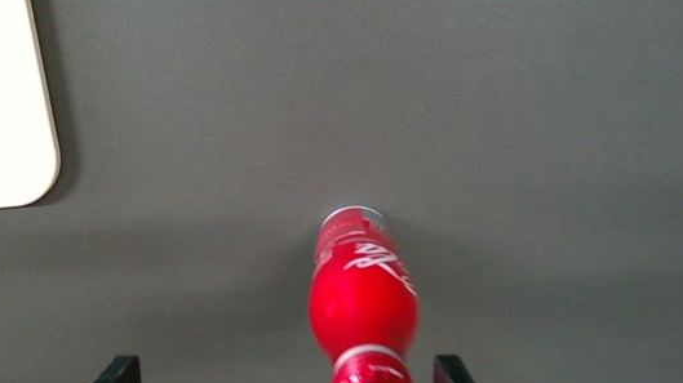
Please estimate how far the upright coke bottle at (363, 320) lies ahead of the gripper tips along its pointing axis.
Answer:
Approx. 0.029 meters
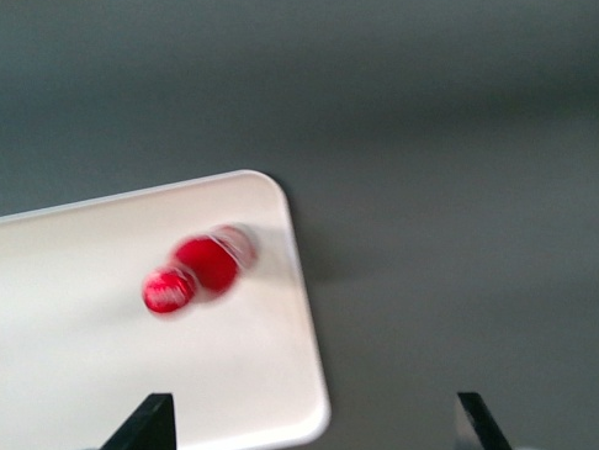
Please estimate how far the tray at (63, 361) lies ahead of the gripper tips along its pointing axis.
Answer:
Approx. 0.282 meters
